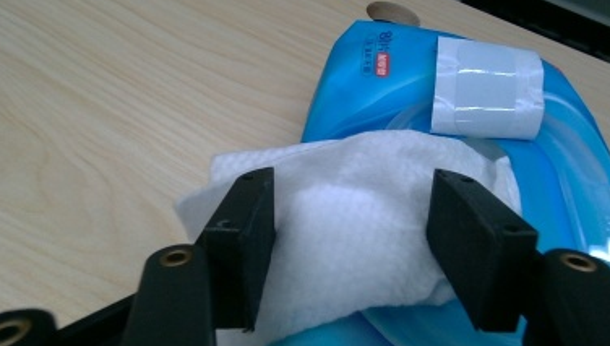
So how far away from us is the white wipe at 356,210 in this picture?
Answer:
Depth: 9.3 cm.
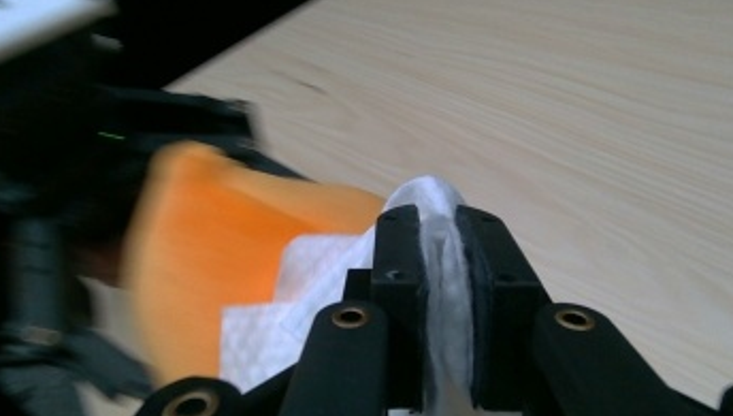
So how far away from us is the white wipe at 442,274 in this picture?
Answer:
Depth: 8.9 cm.
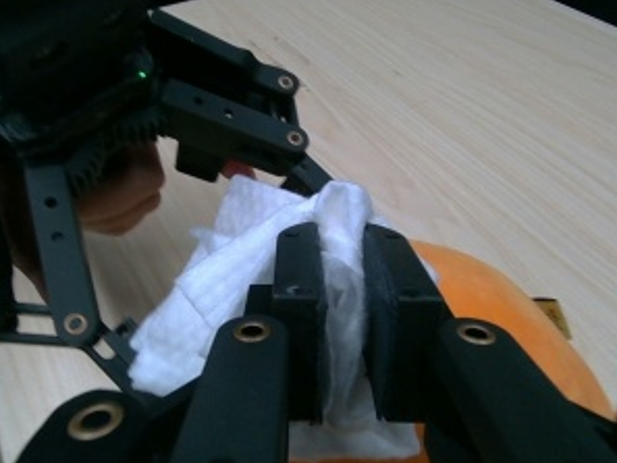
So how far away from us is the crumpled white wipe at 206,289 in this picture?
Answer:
Depth: 9.5 cm.
